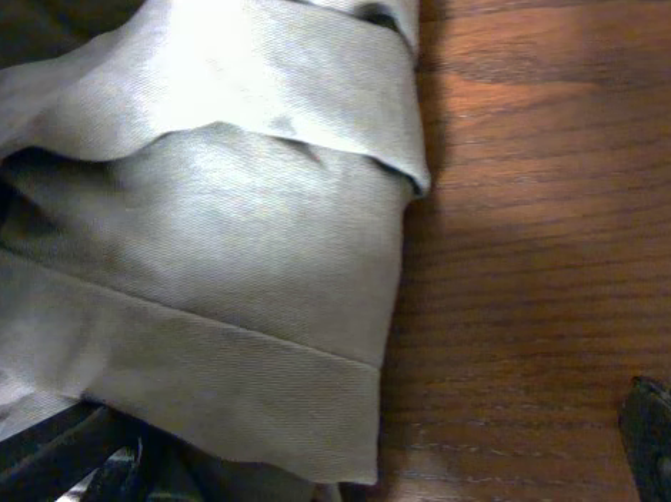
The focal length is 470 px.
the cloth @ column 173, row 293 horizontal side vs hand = left
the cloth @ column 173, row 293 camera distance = 0.08 m
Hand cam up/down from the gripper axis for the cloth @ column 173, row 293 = up
